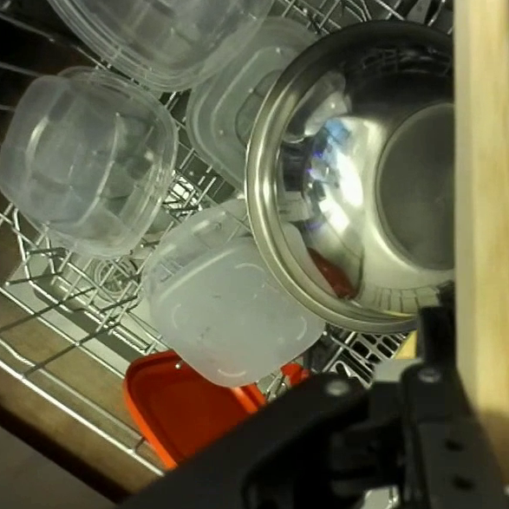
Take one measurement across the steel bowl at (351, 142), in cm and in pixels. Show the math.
Physical span ≈ 26.2 cm
Edges: (349, 27), (349, 329)
Span in the image = 329 − 27 = 302 px
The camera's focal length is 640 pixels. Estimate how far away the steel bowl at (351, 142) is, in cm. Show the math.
Depth = focal length × physical span ÷ span in the image = 640 × 26.2 ÷ 302 = 55.5 cm
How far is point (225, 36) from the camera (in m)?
0.531
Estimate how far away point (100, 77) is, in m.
0.619
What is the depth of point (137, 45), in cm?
51.8
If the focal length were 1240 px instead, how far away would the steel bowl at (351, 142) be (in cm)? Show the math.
Depth = focal length × physical span ÷ span in the image = 1240 × 26.2 ÷ 302 = 107.6 cm
